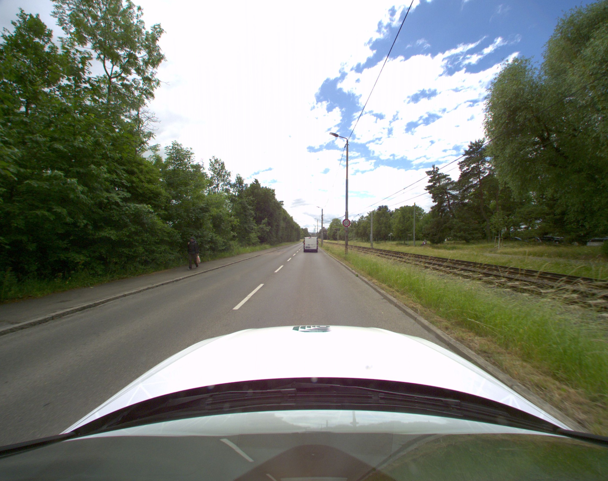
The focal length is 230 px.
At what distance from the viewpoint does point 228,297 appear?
6.17m

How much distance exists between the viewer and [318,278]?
9.05 m

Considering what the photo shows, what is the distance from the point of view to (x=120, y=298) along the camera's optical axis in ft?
20.7

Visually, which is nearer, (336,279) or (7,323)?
(7,323)

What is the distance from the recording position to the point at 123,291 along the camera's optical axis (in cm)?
691

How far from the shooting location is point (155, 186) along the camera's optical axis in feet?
38.6

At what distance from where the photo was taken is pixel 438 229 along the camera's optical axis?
38.5 meters

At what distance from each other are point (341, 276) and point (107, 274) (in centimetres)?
890

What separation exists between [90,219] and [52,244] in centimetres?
137

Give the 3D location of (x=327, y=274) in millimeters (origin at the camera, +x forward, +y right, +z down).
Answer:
(10280, 854, 1562)

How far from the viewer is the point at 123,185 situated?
9.42 m

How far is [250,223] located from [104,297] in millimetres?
25734

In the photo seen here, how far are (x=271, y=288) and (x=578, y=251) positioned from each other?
80.7 ft

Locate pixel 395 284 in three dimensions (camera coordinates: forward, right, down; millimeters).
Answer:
(7037, 2696, 1369)

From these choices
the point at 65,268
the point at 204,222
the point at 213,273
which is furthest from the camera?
the point at 204,222

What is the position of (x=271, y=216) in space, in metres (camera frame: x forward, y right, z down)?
(47.98, -7.76, -4.80)

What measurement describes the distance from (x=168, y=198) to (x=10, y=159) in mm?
7428

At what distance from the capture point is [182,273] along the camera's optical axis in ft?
35.4

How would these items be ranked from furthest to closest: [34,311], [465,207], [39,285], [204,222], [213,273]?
[465,207] → [204,222] → [213,273] → [39,285] → [34,311]

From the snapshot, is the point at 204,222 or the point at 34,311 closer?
the point at 34,311

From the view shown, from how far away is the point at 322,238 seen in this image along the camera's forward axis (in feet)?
171

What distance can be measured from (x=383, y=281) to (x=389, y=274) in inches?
20.2

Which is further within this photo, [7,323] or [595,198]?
[595,198]
